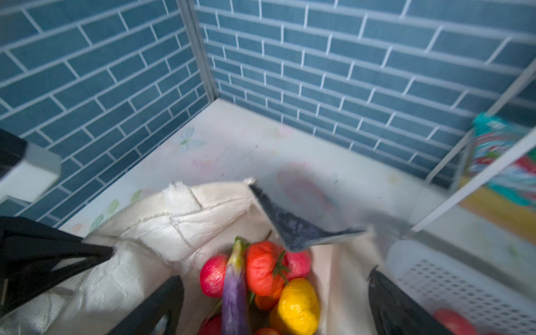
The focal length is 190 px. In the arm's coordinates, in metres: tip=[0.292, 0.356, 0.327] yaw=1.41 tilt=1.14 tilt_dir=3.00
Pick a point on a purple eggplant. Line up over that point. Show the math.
Purple eggplant: at (235, 311)
Spot straight below the gripper: (276, 316)
Offset right in the image ≈ -0.048 m
Offset up in the image ≈ 0.002 m
Image right, in the arm's axes = (cos(yaw), sin(yaw)) = (cos(1.41), sin(1.41)) = (0.160, 0.987)
Image up, in the arm's axes = (-sin(yaw), cos(yaw)) = (-0.987, 0.160)
Move = offset right * image right + offset up * image up = -0.048 * (0.160, 0.987) + 0.002 * (-0.987, 0.160) = (-0.010, -0.047) m
Goal = tip + move = (0.292, 0.356) + (-0.010, -0.047) = (0.282, 0.309) m
Length of the move = sqrt((-0.010)^2 + (-0.047)^2) = 0.048 m
Lined up to begin with (within 0.02 m)? 0.048 >= 0.02, so no
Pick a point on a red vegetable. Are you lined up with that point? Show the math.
Red vegetable: at (213, 270)
Spot straight below the gripper: (276, 316)
Offset right in the image ≈ -0.089 m
Offset up in the image ≈ 0.049 m
Image right, in the arm's axes = (cos(yaw), sin(yaw)) = (cos(1.41), sin(1.41)) = (0.160, 0.987)
Image up, in the arm's axes = (-sin(yaw), cos(yaw)) = (-0.987, 0.160)
Move = offset right * image right + offset up * image up = -0.089 * (0.160, 0.987) + 0.049 * (-0.987, 0.160) = (-0.063, -0.080) m
Goal = tip + move = (0.292, 0.356) + (-0.063, -0.080) = (0.229, 0.276) m
Length of the move = sqrt((-0.063)^2 + (-0.080)^2) = 0.102 m
Lined up (within 0.02 m)? 0.102 >= 0.02, so no
